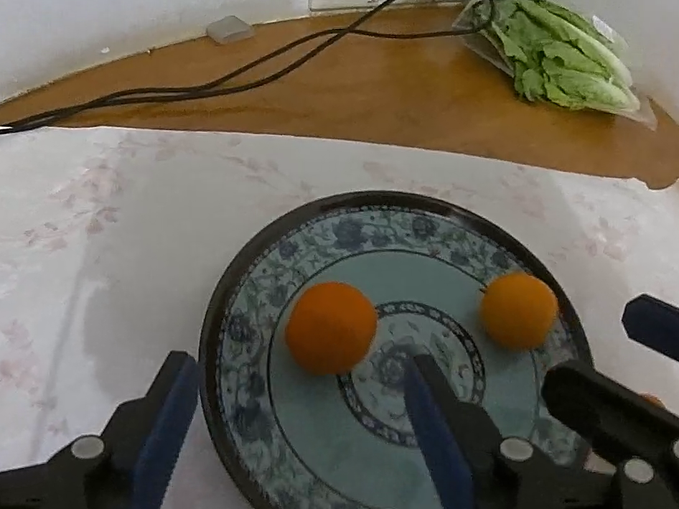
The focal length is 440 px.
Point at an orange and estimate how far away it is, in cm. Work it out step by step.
Position in the image: (330, 329)
Opposite edges: (313, 373), (348, 285)
Apparent span = sqrt((348 - 313)^2 + (373 - 285)^2) = 95 px
Actual span: about 3.6 cm
Depth = focal length * actual span / apparent span = 440 * 3.6 / 95 = 16.7 cm
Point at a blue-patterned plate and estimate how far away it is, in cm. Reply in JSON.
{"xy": [326, 459], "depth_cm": 15.1}
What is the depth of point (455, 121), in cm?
31.5
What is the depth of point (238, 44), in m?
0.354
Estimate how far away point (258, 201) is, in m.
0.239
